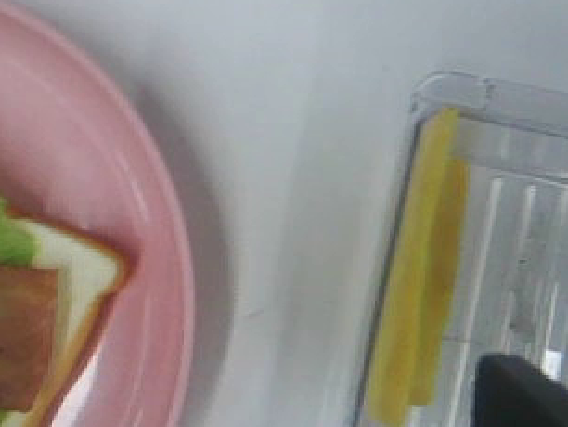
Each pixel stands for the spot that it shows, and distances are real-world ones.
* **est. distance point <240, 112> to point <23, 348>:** 4.1 inches
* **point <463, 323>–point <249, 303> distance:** 2.7 inches
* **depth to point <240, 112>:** 12.1 inches
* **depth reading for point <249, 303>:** 12.0 inches
